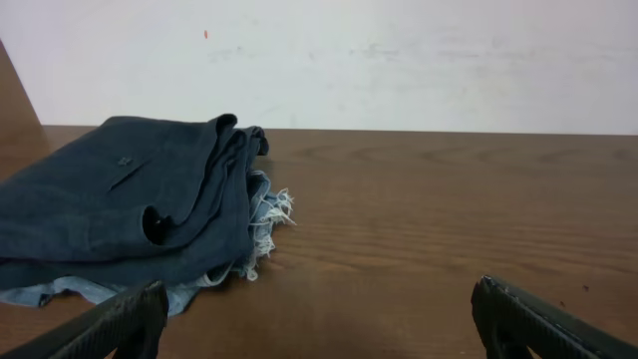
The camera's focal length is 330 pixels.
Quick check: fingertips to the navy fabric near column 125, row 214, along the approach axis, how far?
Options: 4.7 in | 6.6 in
4.7 in
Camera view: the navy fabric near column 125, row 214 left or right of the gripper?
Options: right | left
left
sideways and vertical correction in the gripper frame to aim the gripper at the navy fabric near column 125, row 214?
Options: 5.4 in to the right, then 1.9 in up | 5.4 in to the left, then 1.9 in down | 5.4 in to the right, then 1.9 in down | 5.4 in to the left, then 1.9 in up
5.4 in to the left, then 1.9 in down
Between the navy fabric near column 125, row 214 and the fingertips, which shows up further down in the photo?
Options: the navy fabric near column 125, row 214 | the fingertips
the fingertips
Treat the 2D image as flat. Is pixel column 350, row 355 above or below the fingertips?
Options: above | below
below
